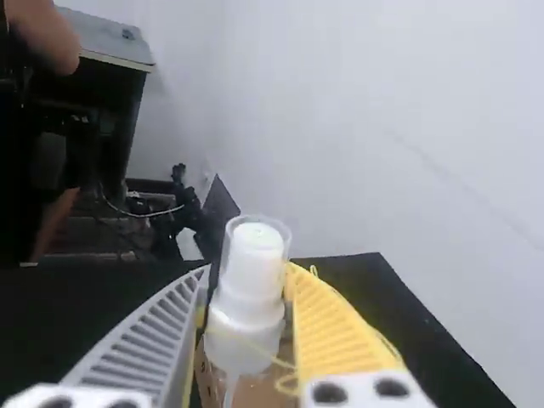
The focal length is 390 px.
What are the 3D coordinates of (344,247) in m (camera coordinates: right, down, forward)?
(0.202, 0.123, 0.946)

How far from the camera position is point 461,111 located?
2.310ft

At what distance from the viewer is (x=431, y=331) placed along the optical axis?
72.4 cm

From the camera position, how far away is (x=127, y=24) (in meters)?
1.596

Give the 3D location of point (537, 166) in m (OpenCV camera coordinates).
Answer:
(0.429, -0.049, 0.603)

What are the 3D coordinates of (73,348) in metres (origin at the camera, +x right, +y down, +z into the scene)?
(-0.231, 0.185, 0.477)

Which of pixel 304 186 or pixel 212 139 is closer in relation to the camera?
pixel 304 186

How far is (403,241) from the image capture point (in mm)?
810

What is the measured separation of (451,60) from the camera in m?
0.720

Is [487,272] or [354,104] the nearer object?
[487,272]

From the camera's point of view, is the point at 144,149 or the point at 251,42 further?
the point at 144,149

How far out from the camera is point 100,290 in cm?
56.3

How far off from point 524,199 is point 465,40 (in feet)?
0.986

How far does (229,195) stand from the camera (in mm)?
1408

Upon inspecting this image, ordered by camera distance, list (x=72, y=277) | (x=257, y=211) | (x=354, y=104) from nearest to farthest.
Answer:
1. (x=72, y=277)
2. (x=354, y=104)
3. (x=257, y=211)

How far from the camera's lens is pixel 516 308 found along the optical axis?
0.632m

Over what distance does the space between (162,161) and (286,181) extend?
86.3cm

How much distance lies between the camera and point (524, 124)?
0.619m

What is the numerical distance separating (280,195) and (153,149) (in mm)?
866

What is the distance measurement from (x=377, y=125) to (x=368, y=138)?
3.7 cm

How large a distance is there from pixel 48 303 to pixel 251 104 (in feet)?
3.027

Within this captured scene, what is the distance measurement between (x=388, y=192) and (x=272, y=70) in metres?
0.564

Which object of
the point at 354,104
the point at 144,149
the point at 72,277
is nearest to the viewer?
the point at 72,277
